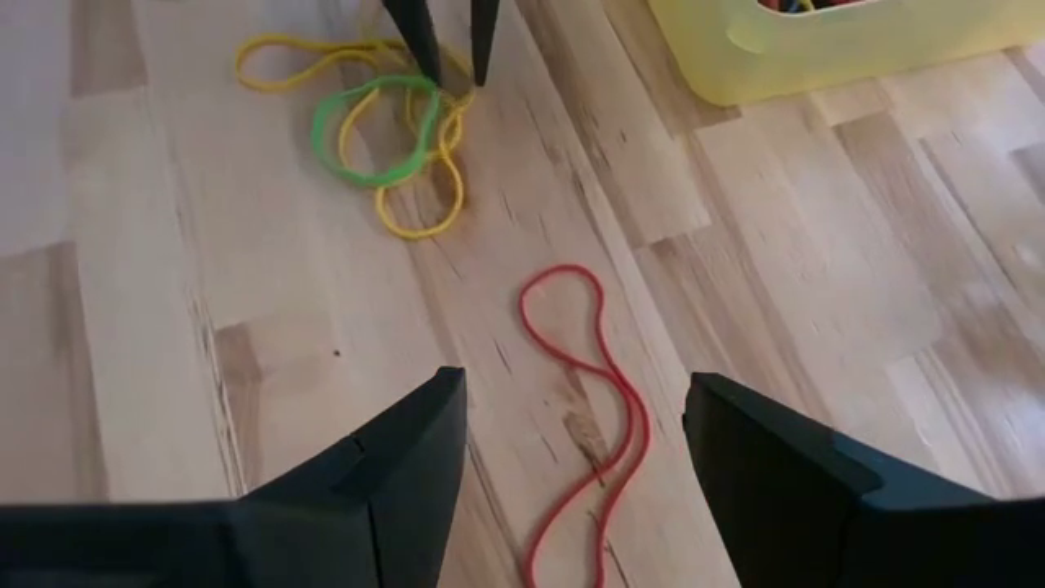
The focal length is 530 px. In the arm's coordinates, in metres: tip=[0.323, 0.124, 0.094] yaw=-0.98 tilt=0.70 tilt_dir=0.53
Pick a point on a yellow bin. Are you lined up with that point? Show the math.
Yellow bin: at (756, 54)
Going straight down, the gripper lands at: (545, 430)
Error right in the image ≈ 0.089 m
Error up in the image ≈ 0.154 m
Image right, in the arm's axes = (cos(yaw), sin(yaw)) = (cos(-0.98), sin(-0.98)) = (0.557, -0.830)
Image up, in the arm's axes = (-sin(yaw), cos(yaw)) = (0.830, 0.557)
Move = error right * image right + error up * image up = 0.089 * (0.557, -0.830) + 0.154 * (0.830, 0.557) = (0.177, 0.012) m
Goal = tip + move = (0.323, 0.124) + (0.177, 0.012) = (0.500, 0.136) m
Distance to move = sqrt(0.177^2 + 0.012^2) = 0.177 m
Lined up (within 0.02 m)? 0.177 >= 0.02, so no
